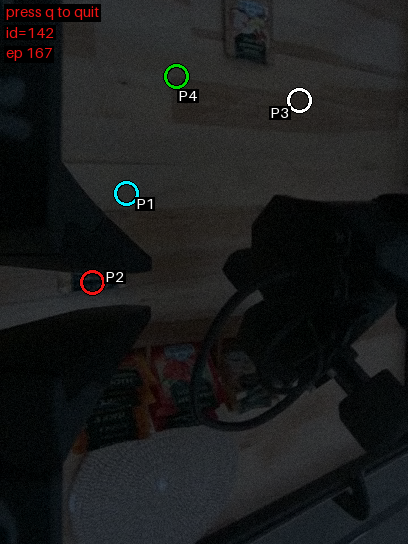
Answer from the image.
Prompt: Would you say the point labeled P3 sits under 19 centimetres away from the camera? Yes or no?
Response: No

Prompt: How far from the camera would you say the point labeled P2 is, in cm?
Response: 35.1 centimetres

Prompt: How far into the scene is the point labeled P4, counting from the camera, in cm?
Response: 36.5 centimetres

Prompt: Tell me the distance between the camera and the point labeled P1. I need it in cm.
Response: 35.8 centimetres

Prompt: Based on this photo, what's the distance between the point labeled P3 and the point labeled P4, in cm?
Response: 16.7 centimetres

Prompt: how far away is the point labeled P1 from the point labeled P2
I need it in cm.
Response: 9.3 centimetres

